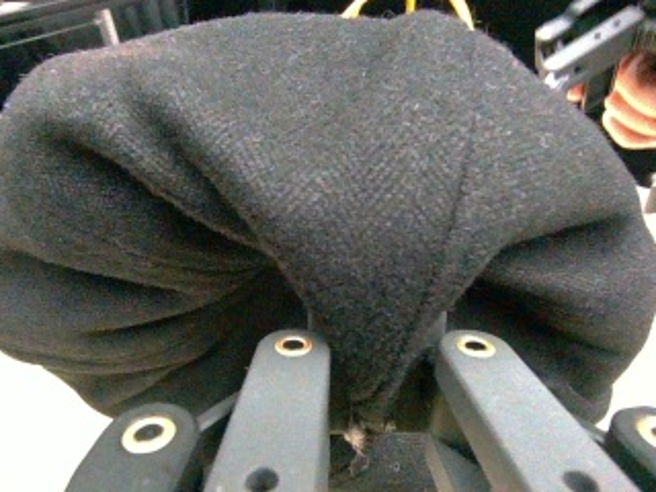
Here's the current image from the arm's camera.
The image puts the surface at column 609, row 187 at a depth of 8 cm.
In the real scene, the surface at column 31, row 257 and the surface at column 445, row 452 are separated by 9 cm, point to point.
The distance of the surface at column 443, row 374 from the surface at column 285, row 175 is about 4 cm.
